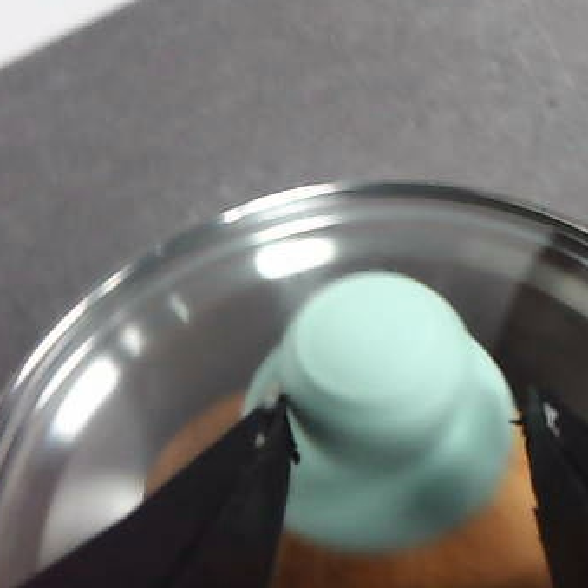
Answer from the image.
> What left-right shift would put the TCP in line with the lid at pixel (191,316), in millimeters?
Left by 56 mm
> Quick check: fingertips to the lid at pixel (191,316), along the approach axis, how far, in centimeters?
7.3 cm
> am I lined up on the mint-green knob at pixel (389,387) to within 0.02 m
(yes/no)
Yes
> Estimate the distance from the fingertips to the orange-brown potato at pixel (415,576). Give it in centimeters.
3.4 cm
